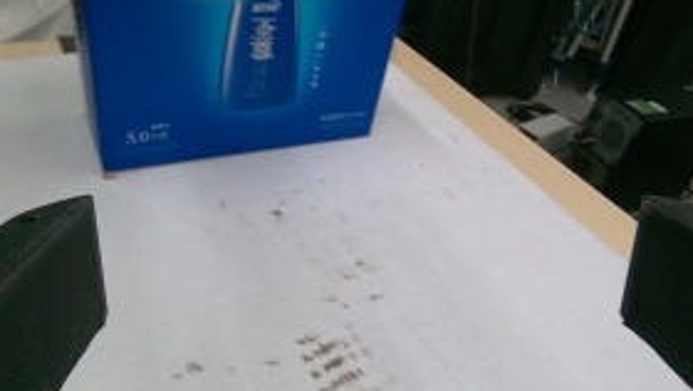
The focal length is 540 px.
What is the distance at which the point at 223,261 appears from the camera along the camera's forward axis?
0.364 metres

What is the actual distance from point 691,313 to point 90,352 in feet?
0.963

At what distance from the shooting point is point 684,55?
221.7 cm

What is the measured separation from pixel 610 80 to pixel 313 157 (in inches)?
88.52

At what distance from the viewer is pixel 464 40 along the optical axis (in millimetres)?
1940

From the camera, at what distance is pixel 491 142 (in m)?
0.559

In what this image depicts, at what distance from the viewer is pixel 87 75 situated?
387 millimetres

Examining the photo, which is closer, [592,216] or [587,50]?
[592,216]

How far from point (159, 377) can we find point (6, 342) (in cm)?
24.7

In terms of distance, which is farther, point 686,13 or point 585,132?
point 686,13

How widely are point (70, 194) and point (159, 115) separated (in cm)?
8.8

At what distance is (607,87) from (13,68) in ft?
7.803

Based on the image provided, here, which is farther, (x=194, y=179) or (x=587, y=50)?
(x=587, y=50)

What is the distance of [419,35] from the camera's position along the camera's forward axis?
190.9cm

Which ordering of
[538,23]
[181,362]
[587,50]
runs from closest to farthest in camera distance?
[181,362] < [538,23] < [587,50]

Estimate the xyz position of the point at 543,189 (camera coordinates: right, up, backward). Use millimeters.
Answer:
(180, 6, -506)

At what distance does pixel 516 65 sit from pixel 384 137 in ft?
5.746

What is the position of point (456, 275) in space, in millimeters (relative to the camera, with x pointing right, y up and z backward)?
(78, -58, -393)

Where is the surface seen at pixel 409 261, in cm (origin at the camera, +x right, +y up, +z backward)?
(4.5, -4.7, -39.7)

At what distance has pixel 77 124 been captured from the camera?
0.458 m

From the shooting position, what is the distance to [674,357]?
87mm

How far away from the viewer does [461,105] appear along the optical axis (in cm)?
61.1

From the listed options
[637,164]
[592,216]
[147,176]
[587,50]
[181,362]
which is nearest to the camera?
[181,362]
